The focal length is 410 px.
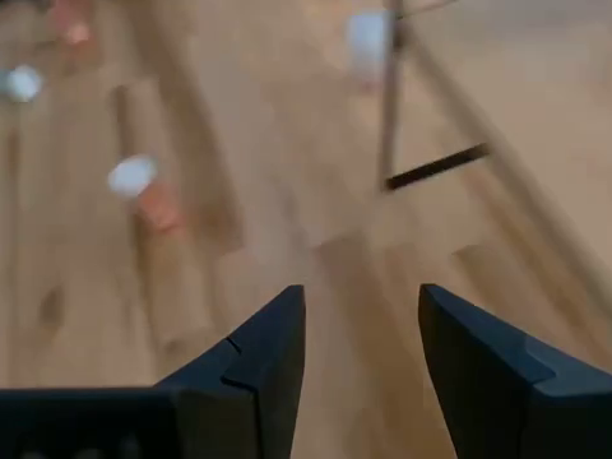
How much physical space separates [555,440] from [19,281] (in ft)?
1.22

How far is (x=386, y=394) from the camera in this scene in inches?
10.03

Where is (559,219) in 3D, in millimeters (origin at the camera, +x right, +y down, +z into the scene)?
(91, -3, 142)

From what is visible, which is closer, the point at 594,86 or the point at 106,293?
the point at 594,86

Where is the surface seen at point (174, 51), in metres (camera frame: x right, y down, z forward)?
(-0.138, -0.187, 0.440)

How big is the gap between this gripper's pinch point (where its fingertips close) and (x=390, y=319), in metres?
0.18

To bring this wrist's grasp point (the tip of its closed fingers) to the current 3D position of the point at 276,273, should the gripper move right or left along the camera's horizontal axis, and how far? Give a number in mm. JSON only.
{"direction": "left", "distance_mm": 38}

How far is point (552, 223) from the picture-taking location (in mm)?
145

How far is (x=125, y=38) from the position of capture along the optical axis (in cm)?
46.0

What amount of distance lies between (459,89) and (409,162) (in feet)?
0.53

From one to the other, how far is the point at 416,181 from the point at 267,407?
0.942 ft

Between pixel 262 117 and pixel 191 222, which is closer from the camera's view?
pixel 191 222

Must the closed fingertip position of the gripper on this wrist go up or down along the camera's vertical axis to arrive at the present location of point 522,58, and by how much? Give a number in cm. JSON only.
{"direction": "up", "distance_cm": 9.7}

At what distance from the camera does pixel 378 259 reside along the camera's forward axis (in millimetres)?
299

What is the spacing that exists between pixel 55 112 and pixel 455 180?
1.253 feet

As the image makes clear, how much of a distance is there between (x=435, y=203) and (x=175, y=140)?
9.22 inches

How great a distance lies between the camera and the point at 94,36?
0.47 meters

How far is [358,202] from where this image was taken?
12.79 inches

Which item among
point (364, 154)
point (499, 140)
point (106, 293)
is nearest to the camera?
point (499, 140)

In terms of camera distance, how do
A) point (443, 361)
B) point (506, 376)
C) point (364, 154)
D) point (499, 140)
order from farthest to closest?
point (364, 154) > point (499, 140) > point (443, 361) > point (506, 376)

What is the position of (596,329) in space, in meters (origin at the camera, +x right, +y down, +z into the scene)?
(0.190, 0.065, 0.258)

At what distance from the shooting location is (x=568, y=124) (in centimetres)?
16.2

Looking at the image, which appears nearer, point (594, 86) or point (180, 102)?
point (594, 86)

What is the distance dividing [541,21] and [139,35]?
0.41m

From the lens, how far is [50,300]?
314 mm

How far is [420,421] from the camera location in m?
0.24

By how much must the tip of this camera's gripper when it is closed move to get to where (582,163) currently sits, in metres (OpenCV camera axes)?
(0.089, -0.044, 0.044)
